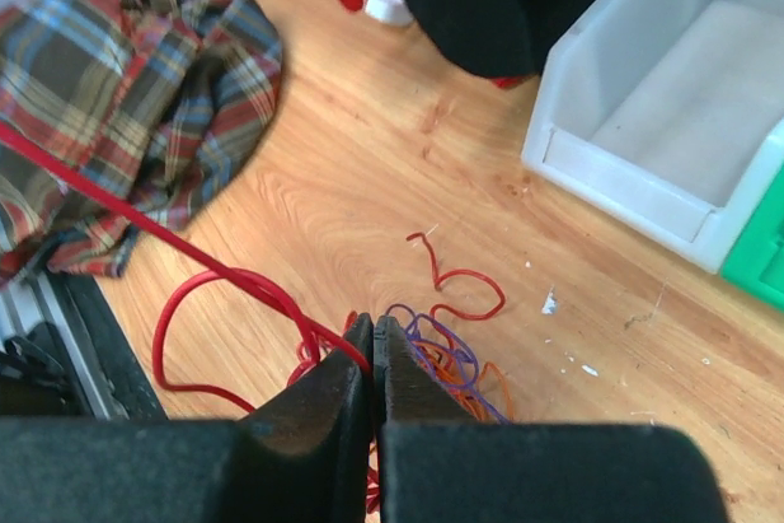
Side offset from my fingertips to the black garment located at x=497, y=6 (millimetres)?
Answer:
45 millimetres to the right
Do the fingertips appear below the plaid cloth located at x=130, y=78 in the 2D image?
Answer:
Yes
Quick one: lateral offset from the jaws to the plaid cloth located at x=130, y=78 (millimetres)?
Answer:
200 millimetres to the left
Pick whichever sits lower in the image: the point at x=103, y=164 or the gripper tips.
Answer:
The gripper tips
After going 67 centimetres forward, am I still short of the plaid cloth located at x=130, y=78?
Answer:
No
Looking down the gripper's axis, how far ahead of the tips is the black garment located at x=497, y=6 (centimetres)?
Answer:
Around 14.2 centimetres
